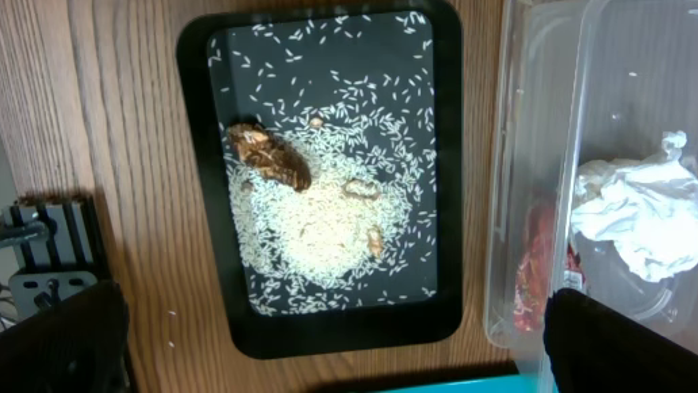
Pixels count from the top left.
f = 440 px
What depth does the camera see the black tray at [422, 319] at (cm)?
Approximately 39.5 centimeters
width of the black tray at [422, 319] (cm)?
Approximately 20.5 centimeters
